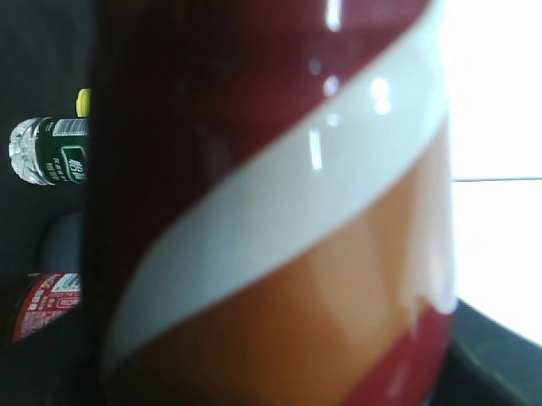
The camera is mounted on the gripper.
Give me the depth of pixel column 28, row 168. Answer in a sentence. From the look of it, pixel column 28, row 168 is 11 inches from the camera.
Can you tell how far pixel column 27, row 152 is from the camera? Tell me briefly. The depth at pixel column 27, row 152 is 11 inches.
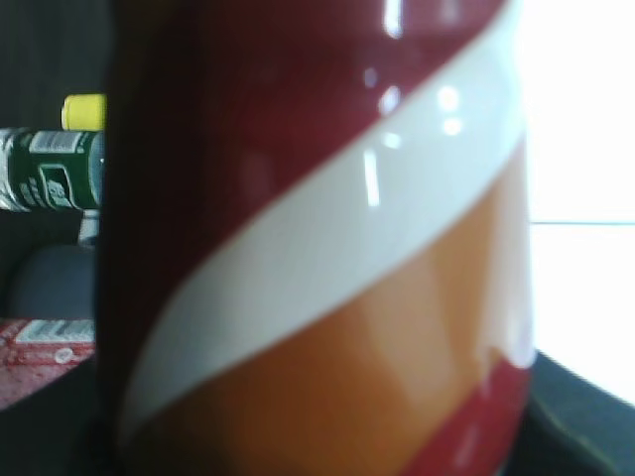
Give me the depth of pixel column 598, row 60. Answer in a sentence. From the look of it, pixel column 598, row 60 is 23 inches from the camera.
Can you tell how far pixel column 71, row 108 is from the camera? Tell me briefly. The depth at pixel column 71, row 108 is 15 inches.
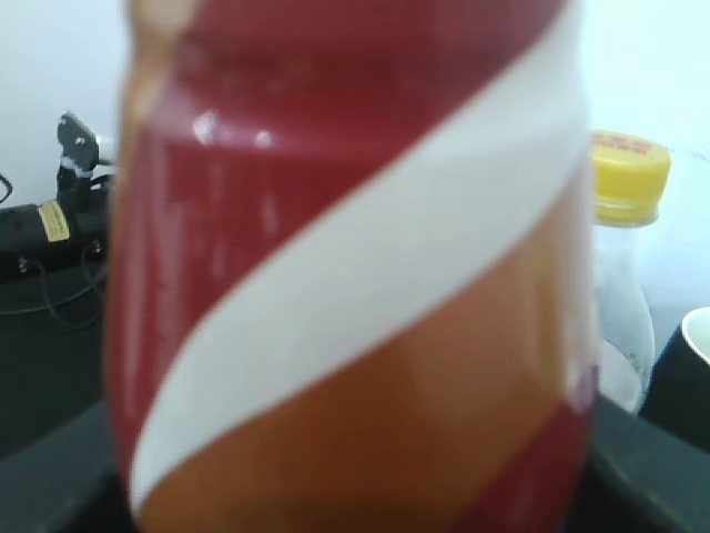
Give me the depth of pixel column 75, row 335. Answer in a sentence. From the look of it, pixel column 75, row 335 is 15 inches from the camera.
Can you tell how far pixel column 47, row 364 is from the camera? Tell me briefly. The depth at pixel column 47, row 364 is 14 inches.
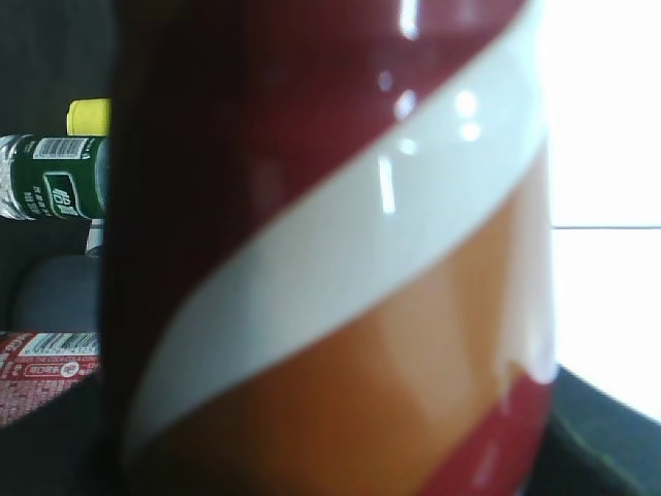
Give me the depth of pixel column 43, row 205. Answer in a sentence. From the look of it, pixel column 43, row 205 is 11 inches from the camera.
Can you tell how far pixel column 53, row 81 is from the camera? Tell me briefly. The depth at pixel column 53, row 81 is 14 inches.
